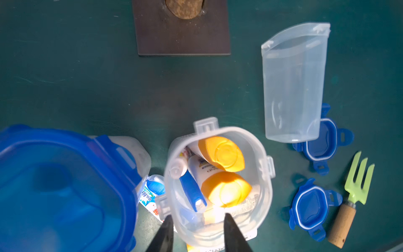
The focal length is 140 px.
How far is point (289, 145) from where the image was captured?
266 millimetres

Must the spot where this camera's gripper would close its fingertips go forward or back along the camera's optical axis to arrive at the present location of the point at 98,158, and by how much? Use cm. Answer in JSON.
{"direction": "back", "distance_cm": 2.0}

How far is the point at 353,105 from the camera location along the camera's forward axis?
294mm

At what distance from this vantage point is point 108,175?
0.08m

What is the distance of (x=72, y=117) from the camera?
0.631ft

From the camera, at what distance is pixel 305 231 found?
0.29 meters

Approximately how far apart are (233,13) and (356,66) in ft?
0.91

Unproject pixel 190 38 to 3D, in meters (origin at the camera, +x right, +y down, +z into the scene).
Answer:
(-0.012, -0.140, 0.213)

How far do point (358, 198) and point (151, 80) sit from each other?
1.546ft

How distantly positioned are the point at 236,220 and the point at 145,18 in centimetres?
28.6

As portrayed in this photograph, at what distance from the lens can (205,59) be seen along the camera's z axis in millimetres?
223

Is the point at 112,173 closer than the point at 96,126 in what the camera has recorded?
Yes

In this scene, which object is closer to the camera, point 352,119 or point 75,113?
point 75,113

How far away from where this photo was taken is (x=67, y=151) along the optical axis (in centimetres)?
7.3

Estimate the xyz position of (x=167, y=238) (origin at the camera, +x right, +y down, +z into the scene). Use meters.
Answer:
(-0.016, 0.049, 0.073)

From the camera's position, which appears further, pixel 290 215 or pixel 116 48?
pixel 290 215

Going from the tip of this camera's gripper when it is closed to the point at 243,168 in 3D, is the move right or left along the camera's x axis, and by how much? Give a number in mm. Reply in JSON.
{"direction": "right", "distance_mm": 39}

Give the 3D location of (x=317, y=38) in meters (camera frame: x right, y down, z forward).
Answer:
(0.144, -0.112, 0.171)

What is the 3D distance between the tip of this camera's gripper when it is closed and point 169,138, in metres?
0.14

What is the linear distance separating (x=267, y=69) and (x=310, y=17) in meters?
0.15

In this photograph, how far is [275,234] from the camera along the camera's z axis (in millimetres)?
274

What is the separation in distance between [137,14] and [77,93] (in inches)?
5.20

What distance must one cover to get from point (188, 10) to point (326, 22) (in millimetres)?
270

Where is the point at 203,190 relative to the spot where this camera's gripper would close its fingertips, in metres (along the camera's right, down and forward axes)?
(0.004, -0.005, 0.034)

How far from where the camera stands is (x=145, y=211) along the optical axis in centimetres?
21.9

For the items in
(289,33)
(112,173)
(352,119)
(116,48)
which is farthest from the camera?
(352,119)

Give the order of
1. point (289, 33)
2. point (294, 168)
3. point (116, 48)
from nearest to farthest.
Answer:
1. point (289, 33)
2. point (116, 48)
3. point (294, 168)
